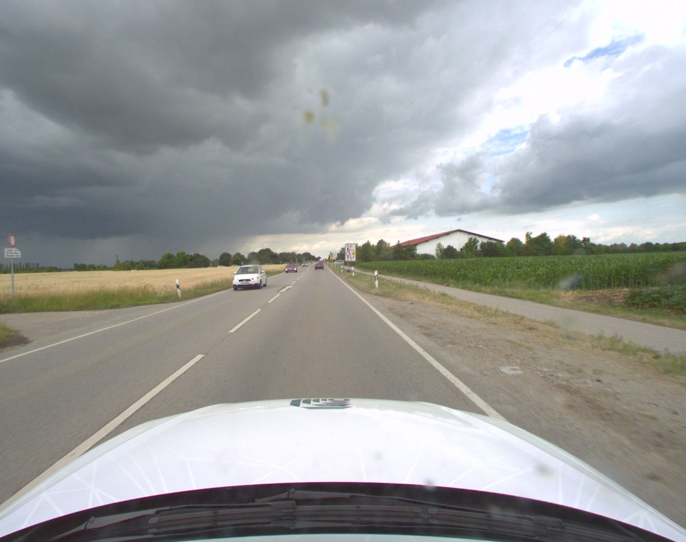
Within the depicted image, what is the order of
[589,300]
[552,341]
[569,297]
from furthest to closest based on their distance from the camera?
[569,297] → [589,300] → [552,341]

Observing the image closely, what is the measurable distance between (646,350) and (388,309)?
6.41 meters

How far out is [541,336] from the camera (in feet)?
23.7

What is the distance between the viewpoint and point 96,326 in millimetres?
9854

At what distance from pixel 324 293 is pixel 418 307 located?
24.4 feet

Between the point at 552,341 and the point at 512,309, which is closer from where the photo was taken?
the point at 552,341

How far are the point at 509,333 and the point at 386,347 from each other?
2.69 meters

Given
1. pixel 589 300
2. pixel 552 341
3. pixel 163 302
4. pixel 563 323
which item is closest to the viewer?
pixel 552 341

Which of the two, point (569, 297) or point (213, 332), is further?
point (569, 297)

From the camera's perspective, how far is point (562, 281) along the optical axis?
19797 mm

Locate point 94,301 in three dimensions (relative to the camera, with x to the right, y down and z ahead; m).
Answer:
(-10.83, 1.31, 15.14)

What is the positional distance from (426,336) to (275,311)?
17.5 feet

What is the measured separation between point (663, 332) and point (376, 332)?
19.6 feet

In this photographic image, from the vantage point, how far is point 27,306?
14.3 m

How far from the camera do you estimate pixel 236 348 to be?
20.9ft

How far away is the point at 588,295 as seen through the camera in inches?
605

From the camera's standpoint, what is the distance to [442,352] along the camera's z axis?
617cm

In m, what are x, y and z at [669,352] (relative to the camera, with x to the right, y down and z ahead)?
(4.99, 1.22, 6.11)

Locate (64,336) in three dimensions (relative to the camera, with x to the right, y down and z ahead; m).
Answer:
(-6.73, 1.56, 8.37)

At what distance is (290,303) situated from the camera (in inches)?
536

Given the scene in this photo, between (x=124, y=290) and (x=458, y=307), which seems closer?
(x=458, y=307)

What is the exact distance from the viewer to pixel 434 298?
1307 centimetres

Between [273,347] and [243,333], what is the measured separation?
4.69 feet
